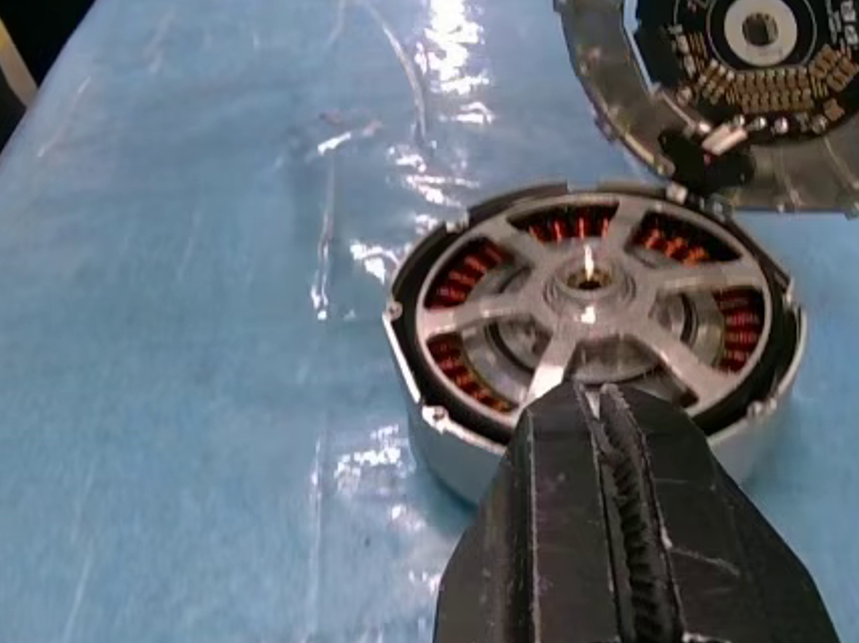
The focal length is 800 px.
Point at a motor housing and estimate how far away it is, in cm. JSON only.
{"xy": [473, 437], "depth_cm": 15.8}
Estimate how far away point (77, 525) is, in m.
0.184
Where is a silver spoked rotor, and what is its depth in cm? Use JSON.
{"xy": [516, 234], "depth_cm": 19.3}
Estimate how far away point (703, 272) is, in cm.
18.3
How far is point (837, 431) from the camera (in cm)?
19.2
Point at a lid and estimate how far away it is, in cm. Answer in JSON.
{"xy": [783, 23], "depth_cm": 17.6}
